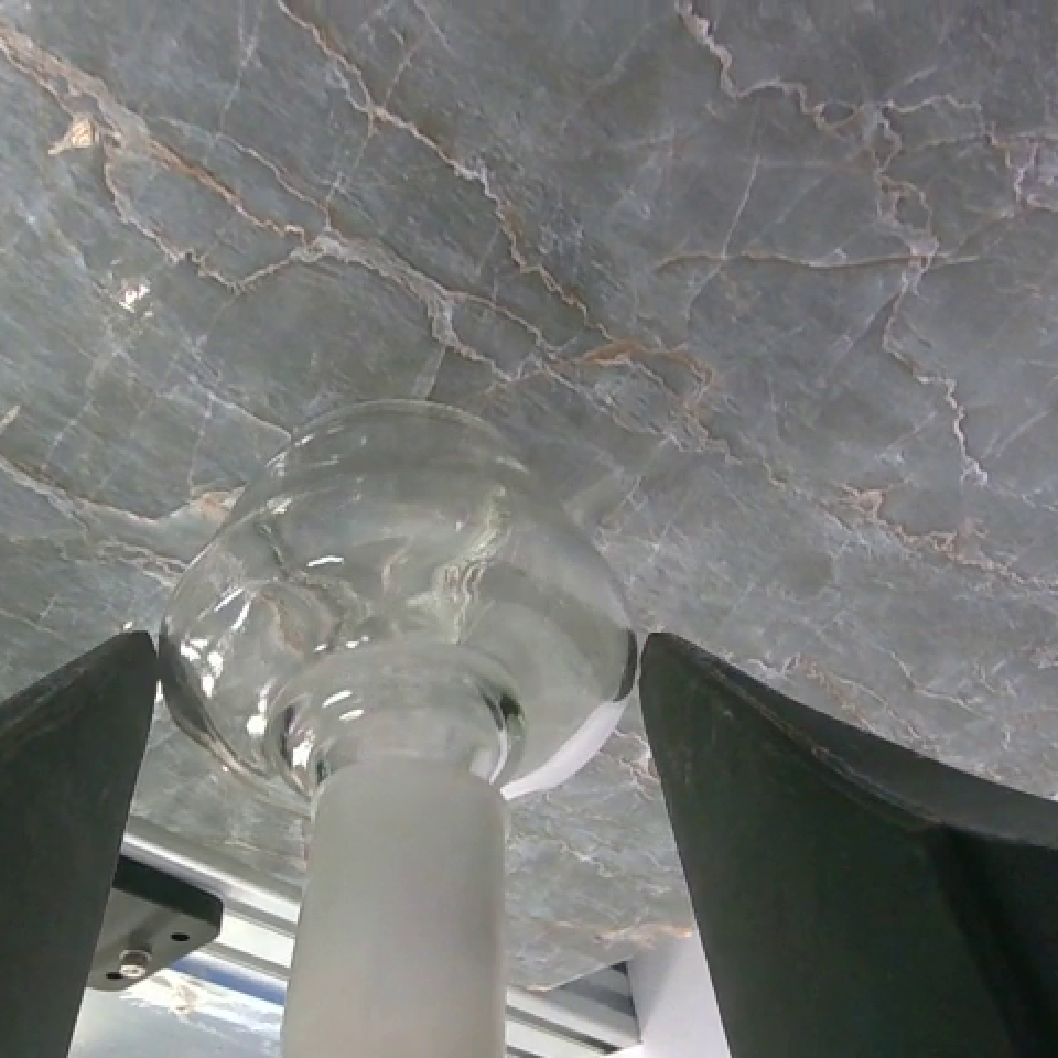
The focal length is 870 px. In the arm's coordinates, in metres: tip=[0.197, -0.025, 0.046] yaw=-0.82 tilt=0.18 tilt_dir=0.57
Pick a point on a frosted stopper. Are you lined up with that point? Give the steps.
Frosted stopper: pixel (397, 957)
Where the gripper would land: (388, 514)
Offset right in the picture ~ -0.002 m
Offset up in the picture ~ 0.008 m (as if seen from straight overhead; perspective puts the point's pixel below the landing spot)
Picture right, in the arm's axes = (cos(yaw), sin(yaw)) = (cos(-0.82), sin(-0.82)) = (0.682, -0.731)
Picture up, in the arm's axes = (-sin(yaw), cos(yaw)) = (0.731, 0.682)
Move = offset right * picture right + offset up * picture up = -0.002 * (0.682, -0.731) + 0.008 * (0.731, 0.682) = (0.004, 0.007) m
Target = tip + move = (0.197, -0.025) + (0.004, 0.007) = (0.201, -0.018) m
Distance to move = sqrt(0.004**2 + 0.007**2) = 0.008 m
Lined up (within 0.02 m)? 0.008 < 0.02, so yes
